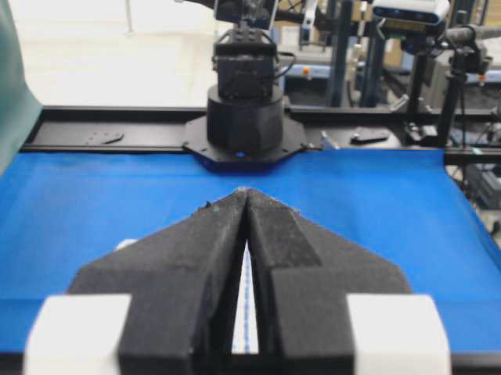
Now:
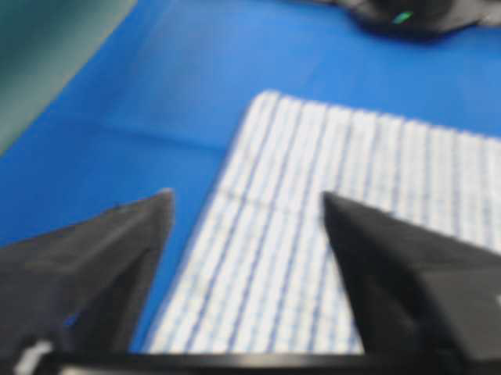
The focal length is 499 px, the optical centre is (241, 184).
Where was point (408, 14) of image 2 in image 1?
[243, 153]
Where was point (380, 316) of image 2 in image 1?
on the gripper
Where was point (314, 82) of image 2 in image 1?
[172, 220]
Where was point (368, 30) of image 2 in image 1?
[215, 169]
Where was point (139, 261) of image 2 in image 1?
on the gripper
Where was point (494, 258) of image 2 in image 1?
on the gripper
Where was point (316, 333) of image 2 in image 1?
out of view
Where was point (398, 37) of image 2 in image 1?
[240, 172]
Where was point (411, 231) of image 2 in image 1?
on the gripper
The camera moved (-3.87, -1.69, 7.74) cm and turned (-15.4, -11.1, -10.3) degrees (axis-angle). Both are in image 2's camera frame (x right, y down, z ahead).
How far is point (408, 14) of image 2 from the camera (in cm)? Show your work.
In image 1: (243, 153)
Lens distortion: small
Without the rotation = (243, 153) rotated by (15.4, 11.1, 10.3) degrees = (363, 21)
Disparity in x = 363 - 408 = -45 px
Pixels from centre = 363 - 241 = 122 px
Depth = (focal length * move right - pixels from centre * move ahead) / disparity = (499 * (-3.87) - 122 * 7.74) / (-45) = (-1931.13 - 944.28) / (-45) = -2875.41 / (-45) = 63.9 cm
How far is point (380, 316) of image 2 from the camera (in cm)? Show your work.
In image 1: it moves with the camera, so can't triangulate
Estimated depth: about 12.7 cm
